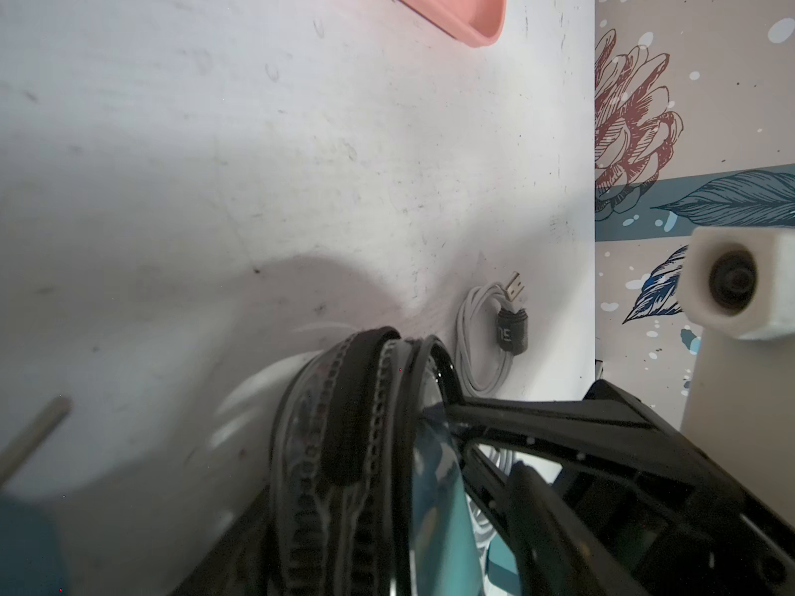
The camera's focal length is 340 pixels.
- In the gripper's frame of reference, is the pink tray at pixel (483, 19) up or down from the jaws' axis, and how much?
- 0.127 m up
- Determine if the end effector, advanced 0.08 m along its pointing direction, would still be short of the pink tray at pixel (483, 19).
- yes
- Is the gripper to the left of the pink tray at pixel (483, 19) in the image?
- yes
